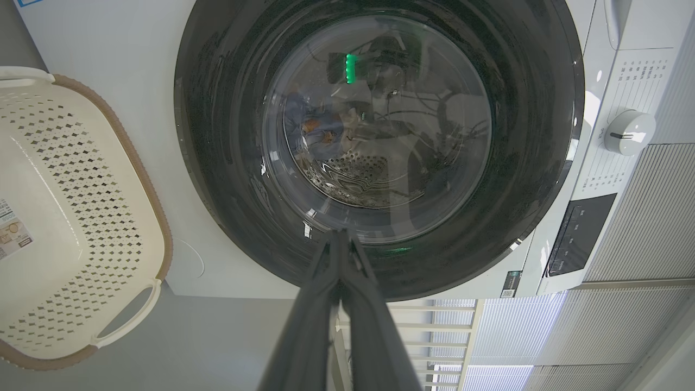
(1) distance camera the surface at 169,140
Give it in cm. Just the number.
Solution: 34.6
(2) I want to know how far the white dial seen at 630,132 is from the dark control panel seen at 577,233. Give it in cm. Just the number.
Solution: 14.6
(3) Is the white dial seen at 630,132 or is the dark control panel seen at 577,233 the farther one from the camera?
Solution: dark control panel
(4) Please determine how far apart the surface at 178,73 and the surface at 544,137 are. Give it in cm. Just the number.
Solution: 39.0
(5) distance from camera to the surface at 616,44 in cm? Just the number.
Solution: 23.9
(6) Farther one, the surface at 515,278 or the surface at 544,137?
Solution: surface at 515,278
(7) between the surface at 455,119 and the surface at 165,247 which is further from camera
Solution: surface at 165,247
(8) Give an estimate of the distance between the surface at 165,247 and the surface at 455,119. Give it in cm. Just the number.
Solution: 43.5
